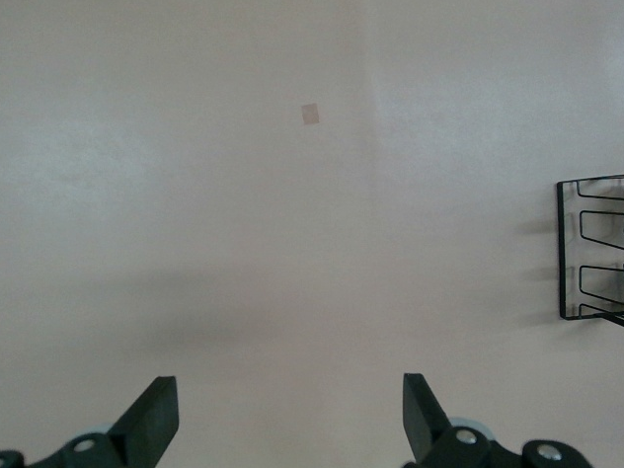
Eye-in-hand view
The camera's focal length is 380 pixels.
The segment joining the surface at (203, 287) and the surface at (35, 348) has a length of 30.1 cm.
The segment joining the surface at (121, 92) and the surface at (212, 369) has a length of 46.3 cm.
The segment joining the surface at (52, 205) and the surface at (339, 209) has a length of 45.3 cm.
From the viewpoint of this photo, the surface at (339, 209) is 60.5 cm away.
From the lens, the surface at (121, 92) is about 58.5 cm away.
The camera is separated from the surface at (307, 436) by 64.7 cm.
By my estimate, the surface at (52, 205) is 60.5 cm from the camera.
Relative to the camera, the surface at (203, 287) sits at a depth of 61.9 cm.
